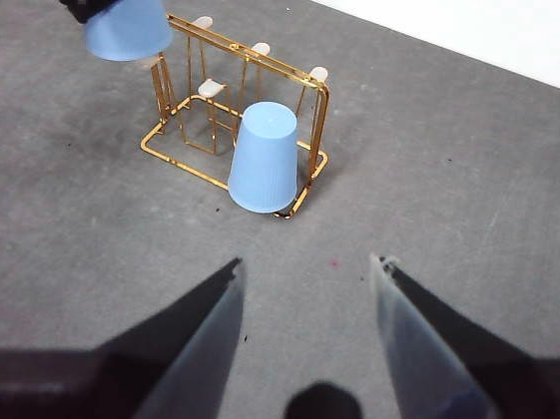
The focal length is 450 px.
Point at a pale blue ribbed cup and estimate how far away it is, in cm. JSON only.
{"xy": [262, 183], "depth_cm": 48.3}
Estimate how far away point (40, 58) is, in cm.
66.3
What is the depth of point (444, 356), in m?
0.08
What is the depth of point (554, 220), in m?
0.62
